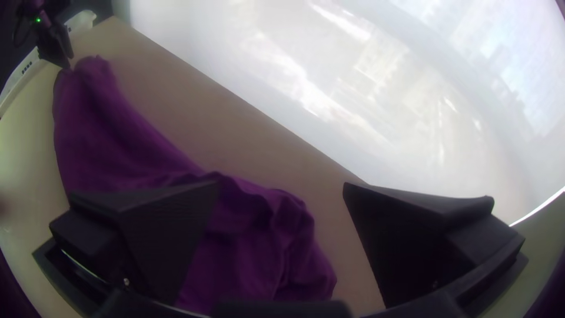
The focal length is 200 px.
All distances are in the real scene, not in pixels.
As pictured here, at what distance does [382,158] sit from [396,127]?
117 millimetres

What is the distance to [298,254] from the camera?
171 millimetres

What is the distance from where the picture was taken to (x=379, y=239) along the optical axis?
0.067 metres

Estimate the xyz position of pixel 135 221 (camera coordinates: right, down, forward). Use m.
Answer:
(-0.041, 0.024, 0.042)

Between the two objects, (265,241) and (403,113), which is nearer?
(265,241)

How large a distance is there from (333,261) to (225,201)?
0.492 feet

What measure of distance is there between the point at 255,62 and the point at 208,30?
211 millimetres

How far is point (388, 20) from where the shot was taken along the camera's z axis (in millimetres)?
324

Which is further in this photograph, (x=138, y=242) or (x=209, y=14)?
(x=209, y=14)

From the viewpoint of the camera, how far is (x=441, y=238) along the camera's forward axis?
0.037 meters

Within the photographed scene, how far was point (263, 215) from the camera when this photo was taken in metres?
0.173

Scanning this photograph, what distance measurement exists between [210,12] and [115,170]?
548mm

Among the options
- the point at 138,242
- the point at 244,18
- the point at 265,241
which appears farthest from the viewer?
the point at 244,18

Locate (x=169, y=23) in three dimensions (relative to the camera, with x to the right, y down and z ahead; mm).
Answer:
(-469, -460, 642)

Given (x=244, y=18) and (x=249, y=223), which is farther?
(x=244, y=18)

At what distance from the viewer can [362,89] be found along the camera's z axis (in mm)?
442

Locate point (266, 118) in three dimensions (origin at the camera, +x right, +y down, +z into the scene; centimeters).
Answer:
(-2.5, -2.5, 30.1)

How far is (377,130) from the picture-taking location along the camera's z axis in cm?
48.0

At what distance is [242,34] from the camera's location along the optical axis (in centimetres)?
52.3

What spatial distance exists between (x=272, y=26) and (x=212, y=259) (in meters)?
0.503

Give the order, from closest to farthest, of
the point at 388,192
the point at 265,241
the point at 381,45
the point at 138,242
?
the point at 138,242 → the point at 388,192 → the point at 265,241 → the point at 381,45

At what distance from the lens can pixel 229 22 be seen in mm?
517

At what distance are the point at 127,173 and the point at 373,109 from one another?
0.497m
